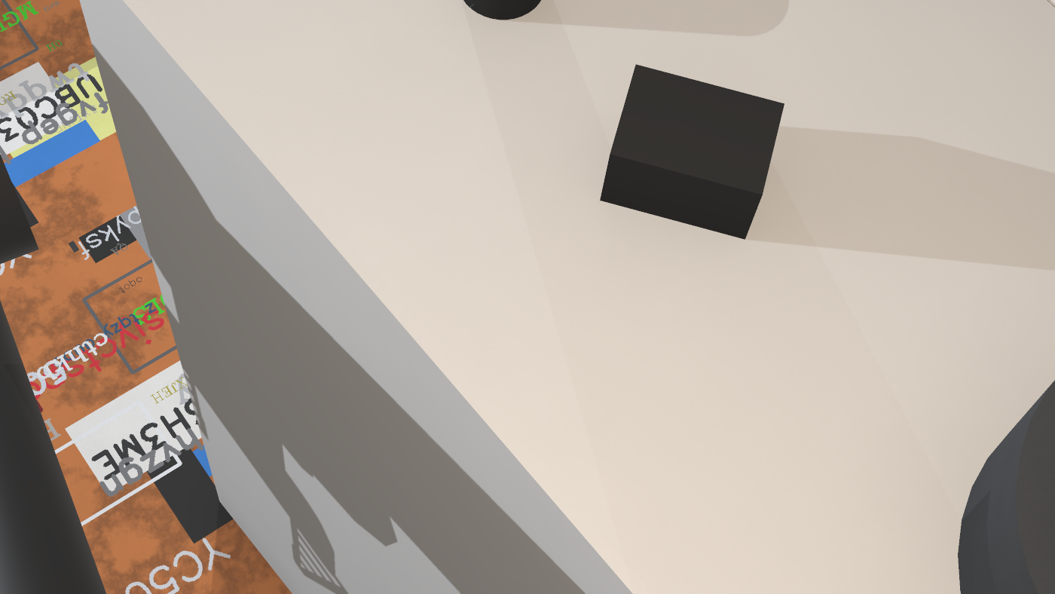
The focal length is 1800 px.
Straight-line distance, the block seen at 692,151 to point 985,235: 9.1 centimeters.
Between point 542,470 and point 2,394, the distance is 14.1 centimeters.
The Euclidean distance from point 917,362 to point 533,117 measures 12.7 centimeters.
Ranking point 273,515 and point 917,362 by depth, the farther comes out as point 273,515.
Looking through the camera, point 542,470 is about 46.5 centimeters away.
